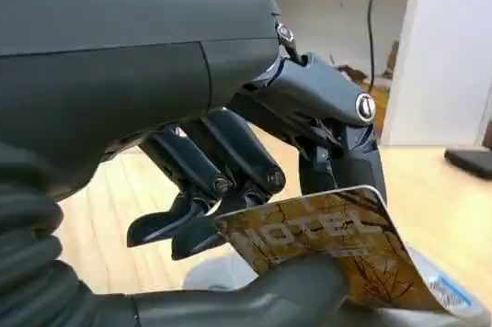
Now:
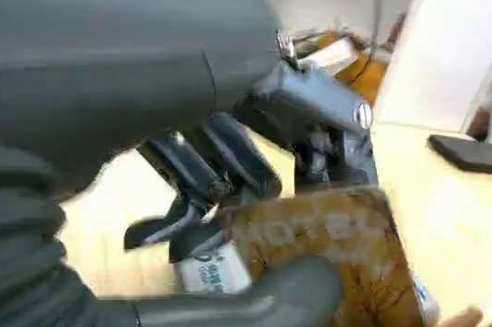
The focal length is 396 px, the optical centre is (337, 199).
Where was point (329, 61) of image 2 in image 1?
hidden
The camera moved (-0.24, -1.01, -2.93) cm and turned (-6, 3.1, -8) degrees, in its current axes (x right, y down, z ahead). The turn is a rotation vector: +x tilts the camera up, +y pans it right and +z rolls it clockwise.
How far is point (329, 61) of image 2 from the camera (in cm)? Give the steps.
In image 1: hidden, so can't triangulate
Estimated depth ≈ 65.2 cm
